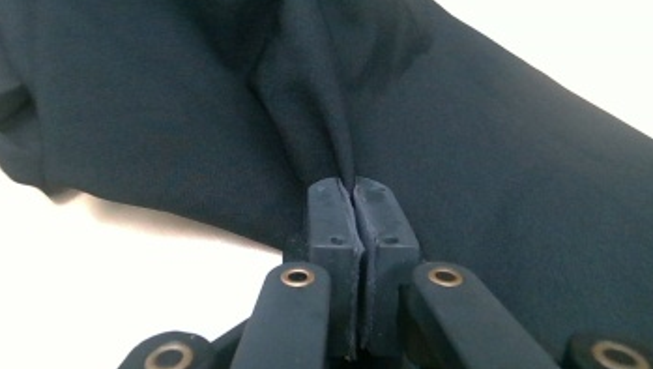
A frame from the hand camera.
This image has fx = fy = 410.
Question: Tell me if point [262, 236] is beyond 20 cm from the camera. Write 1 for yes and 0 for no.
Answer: 0

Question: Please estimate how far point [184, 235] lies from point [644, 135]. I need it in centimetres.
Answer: about 16.1 cm

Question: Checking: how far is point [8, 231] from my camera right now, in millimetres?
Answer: about 126 mm

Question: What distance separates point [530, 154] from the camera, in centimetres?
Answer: about 15.2 cm

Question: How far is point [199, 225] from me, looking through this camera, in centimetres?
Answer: about 11.6 cm

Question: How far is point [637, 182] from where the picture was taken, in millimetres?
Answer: about 145 mm

